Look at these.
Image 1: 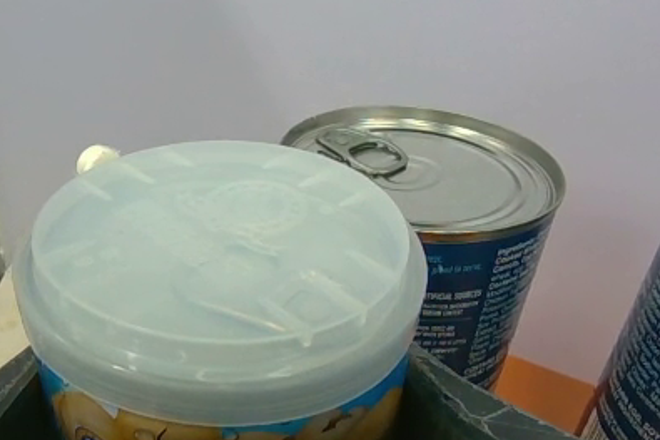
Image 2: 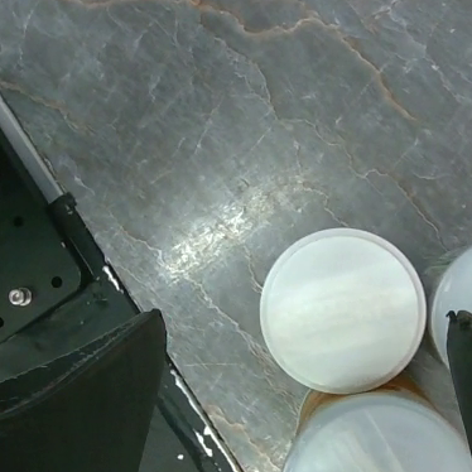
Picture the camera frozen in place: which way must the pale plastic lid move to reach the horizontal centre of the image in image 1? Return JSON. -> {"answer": "right"}
